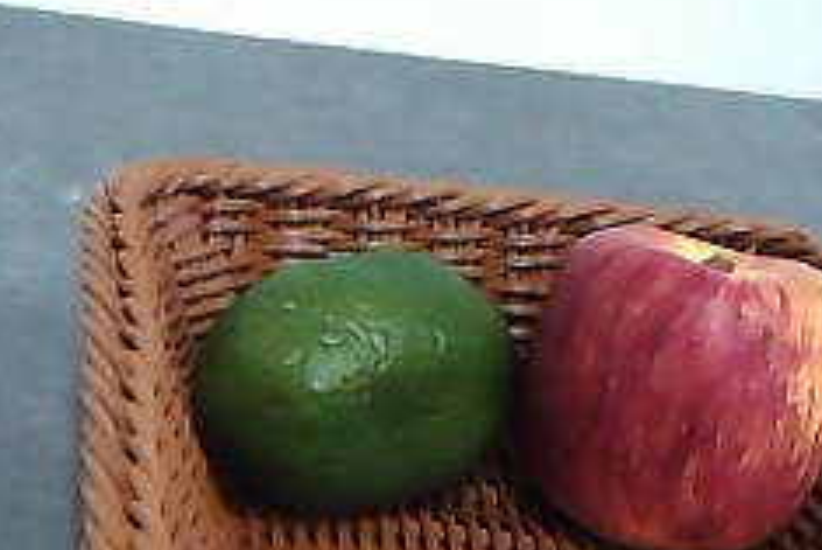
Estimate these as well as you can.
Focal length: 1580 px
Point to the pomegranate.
no pomegranate visible

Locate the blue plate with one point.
not in frame

Work out how far the red-yellow apple at pixel (690, 387) is from the camera's viewpoint. Report lengths in centimetres.
33.3

At which pixel can you see a green citrus fruit, and how far away, in centimetres?
(355, 380), 33.5 cm

